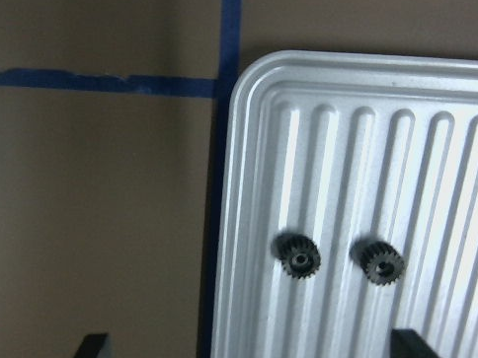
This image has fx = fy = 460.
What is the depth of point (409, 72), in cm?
22.7
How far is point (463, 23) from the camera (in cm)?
22.2
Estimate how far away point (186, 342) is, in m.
0.280
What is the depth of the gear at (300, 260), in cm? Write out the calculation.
Real size ≈ 2.3 cm
Edge pixels: (291, 236), (307, 276)
Apparent size = √((307 - 291)² + (276 - 236)²) = 43 px
Distance = focal length · real size / apparent size = 460 · 2.3 / 43 = 24.6 cm
